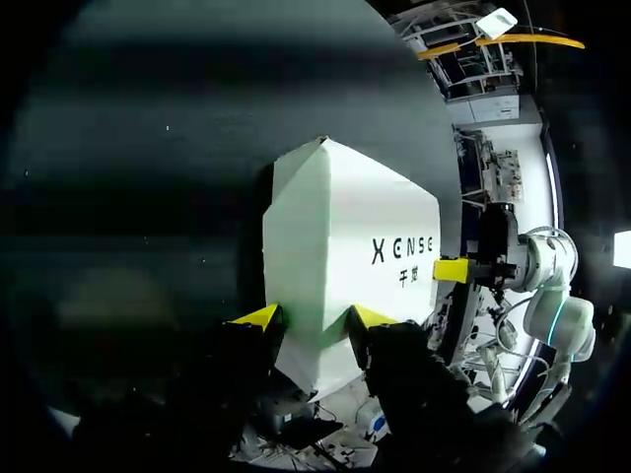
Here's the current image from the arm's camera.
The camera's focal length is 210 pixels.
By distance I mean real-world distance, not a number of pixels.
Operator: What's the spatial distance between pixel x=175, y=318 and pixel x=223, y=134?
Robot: approximately 10.5 cm
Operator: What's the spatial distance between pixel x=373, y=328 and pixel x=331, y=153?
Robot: approximately 8.1 cm
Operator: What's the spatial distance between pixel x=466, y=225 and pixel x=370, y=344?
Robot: approximately 457.3 cm
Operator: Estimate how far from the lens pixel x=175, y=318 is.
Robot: approximately 8.4 cm
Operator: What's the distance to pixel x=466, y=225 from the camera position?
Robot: approximately 347.9 cm
